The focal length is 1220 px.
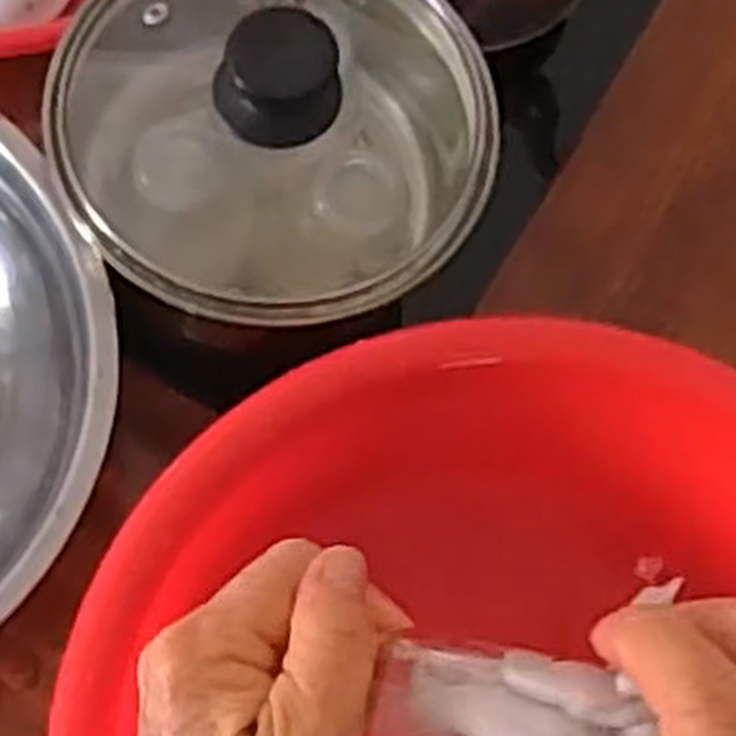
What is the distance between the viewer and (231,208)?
496 mm

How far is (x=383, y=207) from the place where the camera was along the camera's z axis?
0.453 meters

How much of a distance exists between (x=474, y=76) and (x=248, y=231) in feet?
0.339

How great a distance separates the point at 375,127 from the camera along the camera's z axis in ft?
1.684

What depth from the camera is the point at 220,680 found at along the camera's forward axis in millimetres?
283

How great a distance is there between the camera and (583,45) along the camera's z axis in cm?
67.5

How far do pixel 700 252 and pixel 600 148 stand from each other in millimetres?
66

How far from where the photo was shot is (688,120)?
0.581 meters

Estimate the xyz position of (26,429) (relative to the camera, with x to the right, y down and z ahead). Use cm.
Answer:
(-13.2, 2.4, 45.9)

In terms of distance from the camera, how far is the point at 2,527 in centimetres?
44.6

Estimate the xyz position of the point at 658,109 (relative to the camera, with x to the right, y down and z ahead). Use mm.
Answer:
(125, -113, 582)

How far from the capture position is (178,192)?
1.471 ft

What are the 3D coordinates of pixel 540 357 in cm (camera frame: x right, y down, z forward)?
(5.7, -0.2, 43.5)

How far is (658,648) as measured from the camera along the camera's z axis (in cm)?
27.2

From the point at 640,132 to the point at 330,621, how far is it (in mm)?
355
